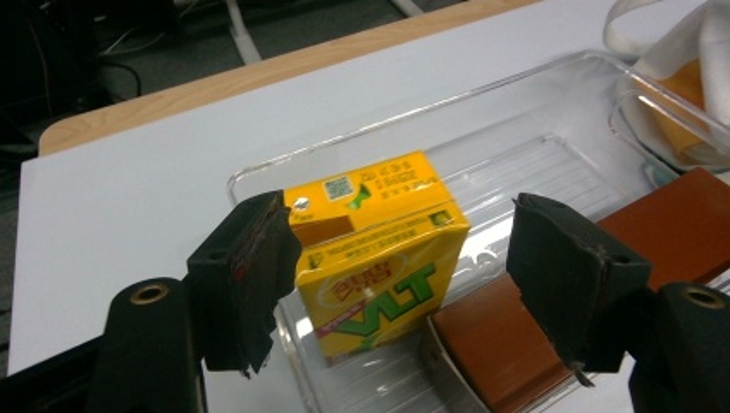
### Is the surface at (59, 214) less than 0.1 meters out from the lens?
No.

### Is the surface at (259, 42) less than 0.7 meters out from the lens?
No.

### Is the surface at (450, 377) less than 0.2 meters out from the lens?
Yes.

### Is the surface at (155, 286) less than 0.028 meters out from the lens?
No.

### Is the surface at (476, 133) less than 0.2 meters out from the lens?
No.

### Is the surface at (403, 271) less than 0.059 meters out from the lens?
No.

